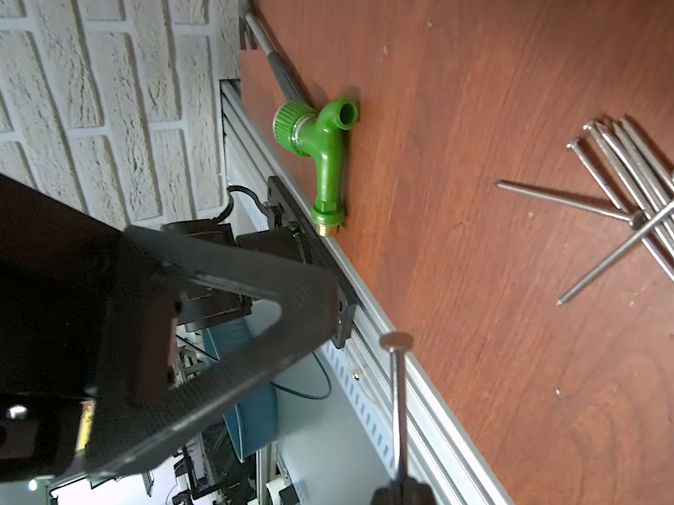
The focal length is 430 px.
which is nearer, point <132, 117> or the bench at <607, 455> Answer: the bench at <607, 455>
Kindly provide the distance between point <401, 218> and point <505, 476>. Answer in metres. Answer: approximately 0.162 metres
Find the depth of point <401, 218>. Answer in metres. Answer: approximately 0.284 metres
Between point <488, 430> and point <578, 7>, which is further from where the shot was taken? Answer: point <488, 430>
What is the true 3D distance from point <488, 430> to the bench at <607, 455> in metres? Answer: approximately 0.081 metres
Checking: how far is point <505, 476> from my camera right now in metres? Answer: approximately 0.238 metres
